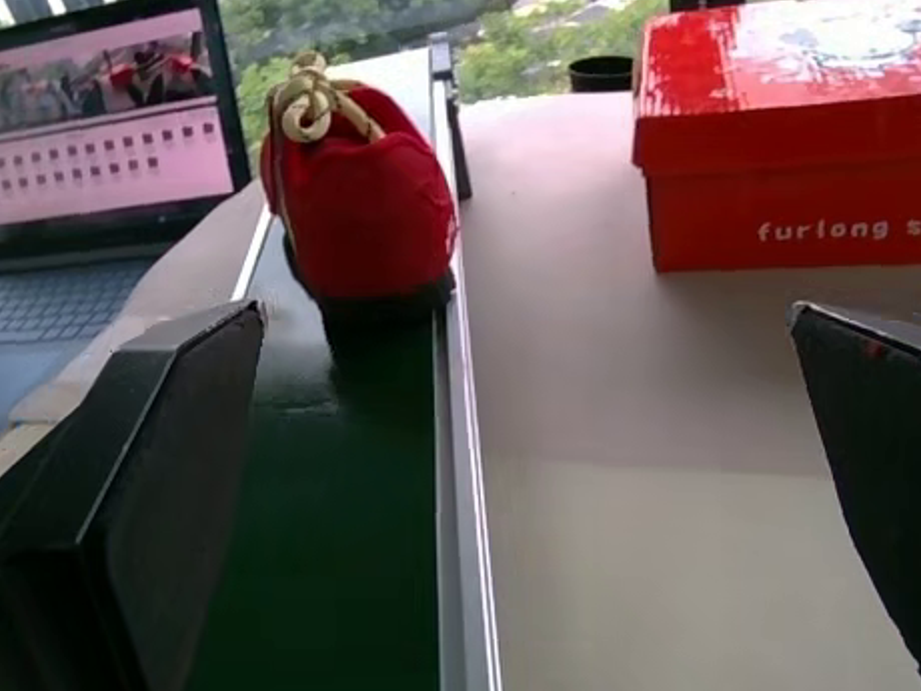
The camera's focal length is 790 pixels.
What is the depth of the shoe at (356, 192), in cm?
28.1
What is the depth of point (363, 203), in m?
0.259
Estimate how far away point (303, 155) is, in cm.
26.5
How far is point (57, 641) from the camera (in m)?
0.062
